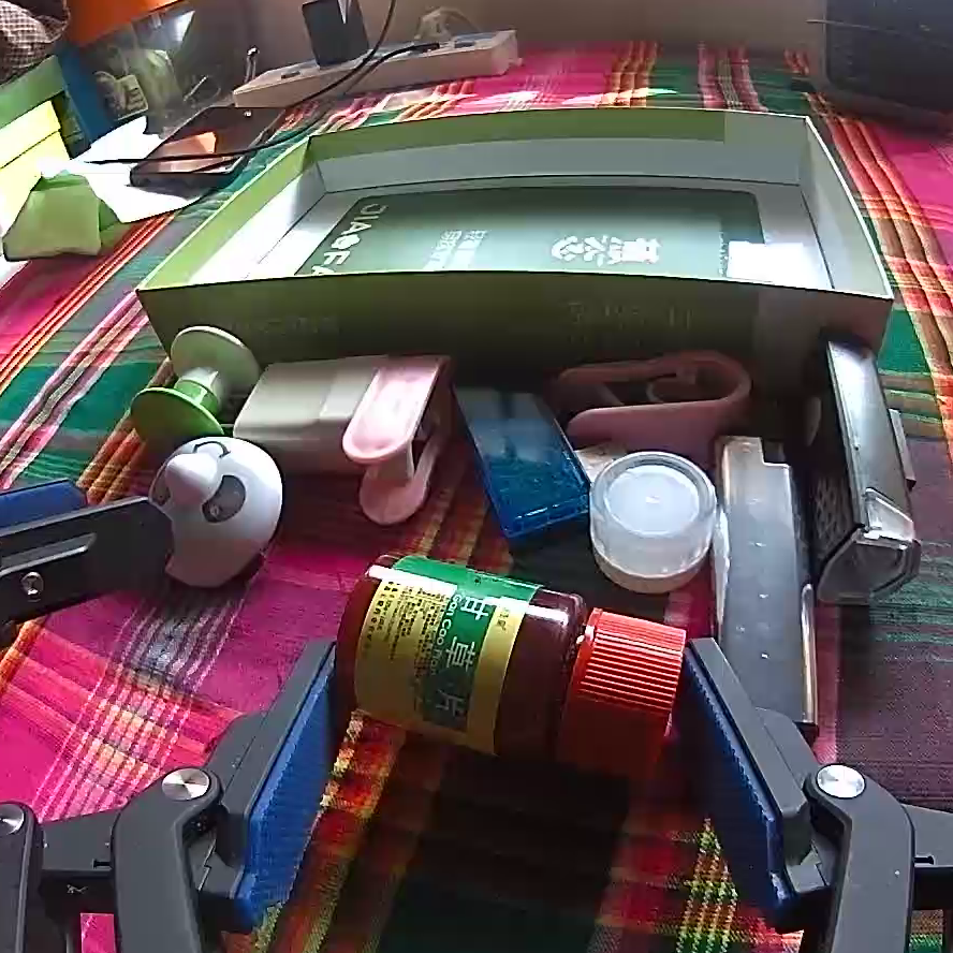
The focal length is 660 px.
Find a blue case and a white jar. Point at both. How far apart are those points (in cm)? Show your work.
Blue case: at (526, 465), depth ≈ 15.2 cm
White jar: at (653, 517), depth ≈ 13.4 cm
Offset across the image ≈ 2.8 cm
Depth offset = 15.2 - 13.4 = 1.8 cm
Distance = √(offset across the image² + depth offset²) = √(2.8² + 1.8²) = 3.3 cm
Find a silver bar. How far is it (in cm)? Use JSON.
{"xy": [762, 560], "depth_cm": 13.3}
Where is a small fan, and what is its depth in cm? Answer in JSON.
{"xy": [900, 24], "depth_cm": 27.1}
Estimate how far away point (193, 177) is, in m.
0.35
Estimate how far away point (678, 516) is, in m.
0.13
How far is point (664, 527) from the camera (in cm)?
13.2
